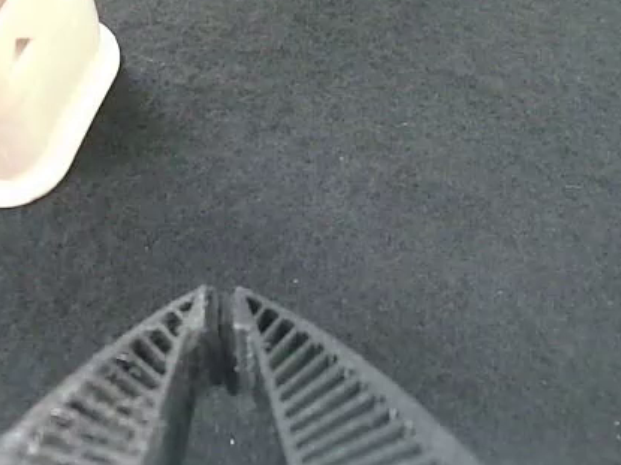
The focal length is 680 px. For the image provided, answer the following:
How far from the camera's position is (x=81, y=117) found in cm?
18.6

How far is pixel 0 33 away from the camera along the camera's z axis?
14.2 centimetres

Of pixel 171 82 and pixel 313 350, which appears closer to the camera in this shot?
pixel 313 350

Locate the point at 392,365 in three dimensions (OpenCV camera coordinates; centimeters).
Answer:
(2.0, 3.3, 17.3)

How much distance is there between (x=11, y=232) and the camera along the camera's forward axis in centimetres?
17.5

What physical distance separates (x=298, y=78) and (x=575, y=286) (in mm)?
97

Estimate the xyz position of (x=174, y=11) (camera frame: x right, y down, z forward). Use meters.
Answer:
(-0.043, -0.071, 0.211)

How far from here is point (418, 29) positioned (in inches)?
8.58

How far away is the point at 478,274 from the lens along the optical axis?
0.185 m

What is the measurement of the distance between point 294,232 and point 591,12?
129mm

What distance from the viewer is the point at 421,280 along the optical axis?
18.3 cm

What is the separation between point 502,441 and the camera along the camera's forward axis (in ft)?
0.552

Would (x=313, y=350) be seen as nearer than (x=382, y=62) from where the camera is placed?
Yes

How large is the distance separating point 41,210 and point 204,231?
44 mm

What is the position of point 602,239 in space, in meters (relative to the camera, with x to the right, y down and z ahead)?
(0.080, 0.002, 0.194)

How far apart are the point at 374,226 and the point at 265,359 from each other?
3.32 inches

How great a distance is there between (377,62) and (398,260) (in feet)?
0.218

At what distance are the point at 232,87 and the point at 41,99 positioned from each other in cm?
5.7

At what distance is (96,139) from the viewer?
0.189 meters

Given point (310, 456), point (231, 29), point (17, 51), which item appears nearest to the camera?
point (310, 456)

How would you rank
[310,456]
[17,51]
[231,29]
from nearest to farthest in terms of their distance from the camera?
[310,456] → [17,51] → [231,29]

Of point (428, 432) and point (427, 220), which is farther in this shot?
point (427, 220)

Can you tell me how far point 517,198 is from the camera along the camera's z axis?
0.644ft
